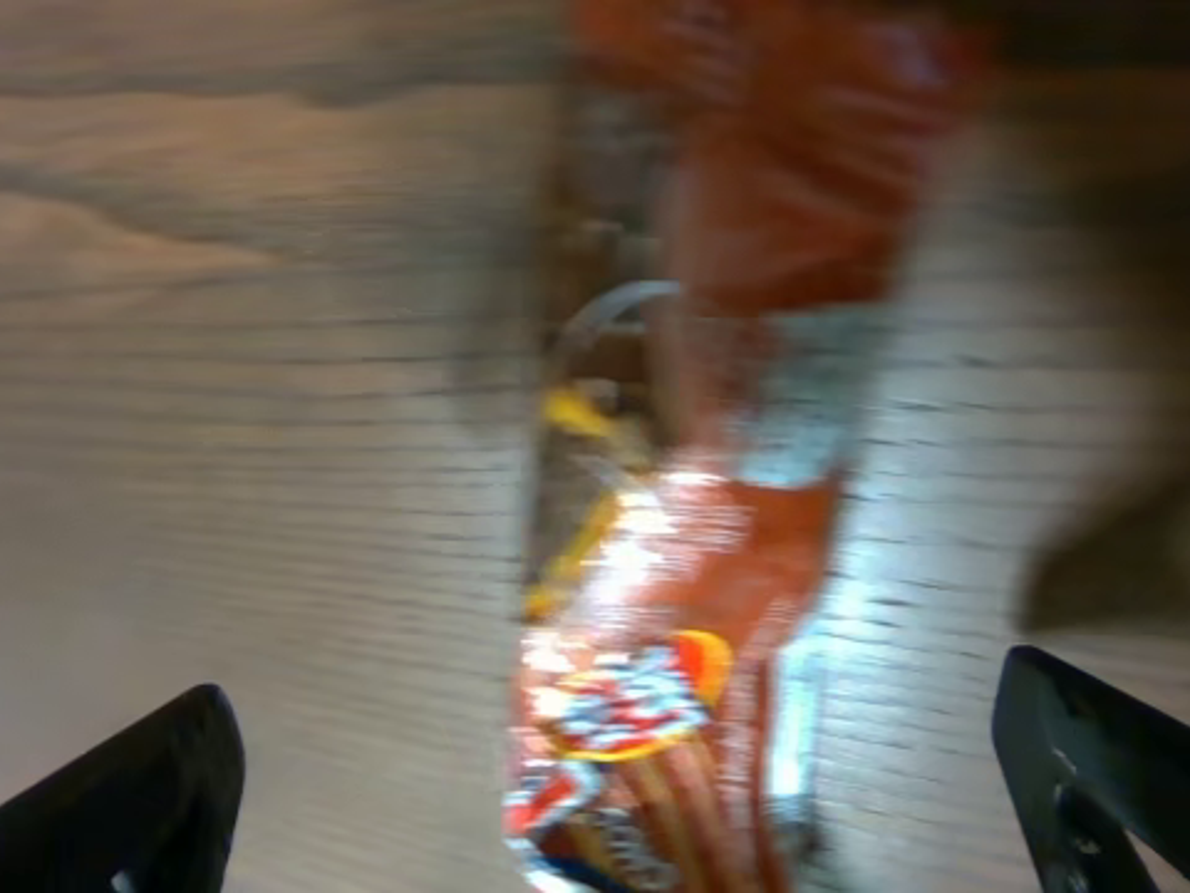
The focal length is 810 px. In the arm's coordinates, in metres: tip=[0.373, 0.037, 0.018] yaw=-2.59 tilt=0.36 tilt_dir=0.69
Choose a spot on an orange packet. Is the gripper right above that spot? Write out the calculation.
Orange packet: pixel (762, 112)
Spot straight below the gripper: (606, 707)
Error right in the picture: about 0.009 m
Error up in the picture: about 0.067 m
Picture right, in the arm's axes = (cos(yaw), sin(yaw)) = (cos(-2.59), sin(-2.59)) = (-0.852, -0.524)
Picture up, in the arm's axes = (-sin(yaw), cos(yaw)) = (0.524, -0.852)
Move = error right * picture right + error up * picture up = 0.009 * (-0.852, -0.524) + 0.067 * (0.524, -0.852) = (0.027, -0.062) m
Target = tip + move = (0.373, 0.037) + (0.027, -0.062) = (0.400, -0.025) m
Length of the move = sqrt(0.027^2 + (-0.062)^2) = 0.068 m
Lined up (within 0.02 m)? 0.068 >= 0.02, so no
